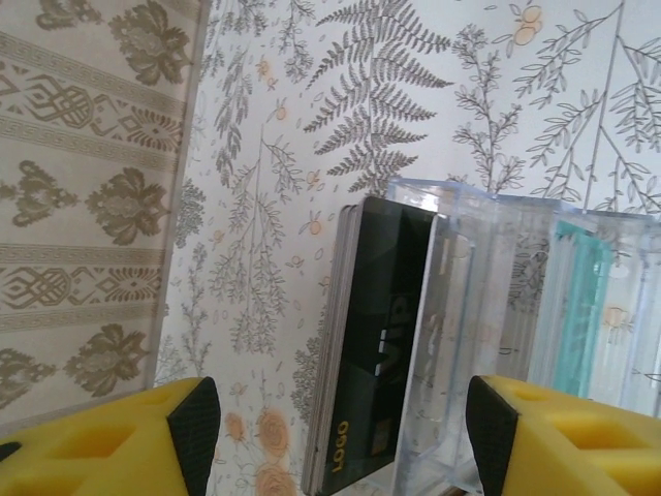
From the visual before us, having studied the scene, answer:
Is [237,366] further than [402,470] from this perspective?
Yes

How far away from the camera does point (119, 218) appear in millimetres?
349

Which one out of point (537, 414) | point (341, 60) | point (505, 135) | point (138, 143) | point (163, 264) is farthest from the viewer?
point (163, 264)

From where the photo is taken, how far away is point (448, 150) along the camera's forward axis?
219 mm

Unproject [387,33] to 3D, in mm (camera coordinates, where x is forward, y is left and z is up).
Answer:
(243, -33, 131)

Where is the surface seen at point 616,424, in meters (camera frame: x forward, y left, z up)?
(0.067, -0.047, -0.029)

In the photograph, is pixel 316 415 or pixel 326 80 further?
pixel 326 80

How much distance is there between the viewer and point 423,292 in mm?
128

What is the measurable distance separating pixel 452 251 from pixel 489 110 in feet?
0.37

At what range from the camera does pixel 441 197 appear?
5.04 inches

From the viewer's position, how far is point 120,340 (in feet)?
1.22

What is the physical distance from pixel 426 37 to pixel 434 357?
18.4 centimetres

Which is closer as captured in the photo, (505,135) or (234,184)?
(505,135)

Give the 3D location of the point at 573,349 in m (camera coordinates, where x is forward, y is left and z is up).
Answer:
(0.130, -0.078, -0.033)

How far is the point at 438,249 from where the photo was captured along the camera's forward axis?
0.13m

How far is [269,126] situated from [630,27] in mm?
215

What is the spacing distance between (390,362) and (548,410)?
2.35 inches

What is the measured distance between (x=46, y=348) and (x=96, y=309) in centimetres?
4.6

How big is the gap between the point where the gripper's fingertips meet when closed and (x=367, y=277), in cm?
3.4

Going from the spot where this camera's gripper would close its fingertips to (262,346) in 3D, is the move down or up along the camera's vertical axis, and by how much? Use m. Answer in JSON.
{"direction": "down", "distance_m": 0.036}

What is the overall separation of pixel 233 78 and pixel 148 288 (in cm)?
21.1

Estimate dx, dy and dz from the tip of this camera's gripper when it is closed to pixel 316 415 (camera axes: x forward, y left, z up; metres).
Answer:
(0.023, 0.007, -0.014)

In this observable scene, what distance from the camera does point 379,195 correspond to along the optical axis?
0.24 m

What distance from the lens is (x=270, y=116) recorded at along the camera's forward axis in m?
0.29

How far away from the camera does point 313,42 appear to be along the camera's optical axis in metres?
0.28

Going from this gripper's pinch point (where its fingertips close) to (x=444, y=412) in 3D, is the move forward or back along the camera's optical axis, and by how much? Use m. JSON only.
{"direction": "forward", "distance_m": 0.047}

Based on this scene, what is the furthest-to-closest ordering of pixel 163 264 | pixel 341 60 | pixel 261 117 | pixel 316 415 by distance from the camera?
1. pixel 163 264
2. pixel 261 117
3. pixel 341 60
4. pixel 316 415
